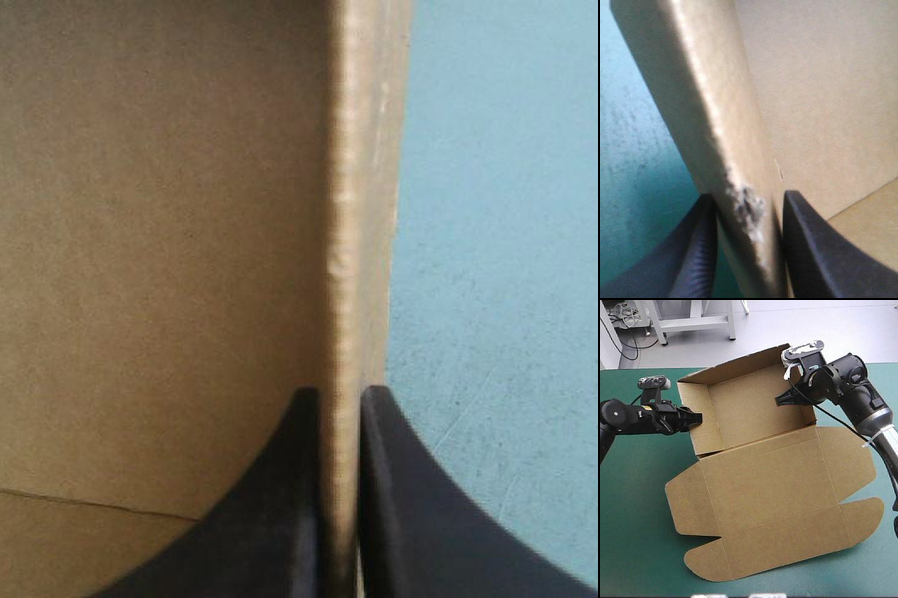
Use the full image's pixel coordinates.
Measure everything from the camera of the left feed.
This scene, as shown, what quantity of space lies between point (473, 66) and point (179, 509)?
1.103 feet

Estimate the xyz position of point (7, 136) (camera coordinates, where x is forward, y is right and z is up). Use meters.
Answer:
(0.168, -0.078, 0.044)

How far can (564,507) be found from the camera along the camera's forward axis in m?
0.335

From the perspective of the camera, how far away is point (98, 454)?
191 mm

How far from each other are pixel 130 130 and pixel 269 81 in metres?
0.039

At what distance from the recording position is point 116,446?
0.190 meters

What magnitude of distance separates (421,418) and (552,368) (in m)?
0.082

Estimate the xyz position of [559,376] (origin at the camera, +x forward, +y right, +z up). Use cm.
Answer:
(35.1, 15.0, -4.5)

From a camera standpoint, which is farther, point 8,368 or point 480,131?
point 480,131

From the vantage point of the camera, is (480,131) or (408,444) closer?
(408,444)

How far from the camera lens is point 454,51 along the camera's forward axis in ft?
1.315

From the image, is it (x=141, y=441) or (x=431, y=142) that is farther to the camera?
(x=431, y=142)

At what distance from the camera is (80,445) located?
0.192 m

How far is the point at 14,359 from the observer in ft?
0.615

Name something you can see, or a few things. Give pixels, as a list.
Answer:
- wall (358, 187)

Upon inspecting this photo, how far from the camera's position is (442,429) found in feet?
1.126

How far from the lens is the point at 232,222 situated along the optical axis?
0.163 meters

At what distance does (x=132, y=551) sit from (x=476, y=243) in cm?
26.4
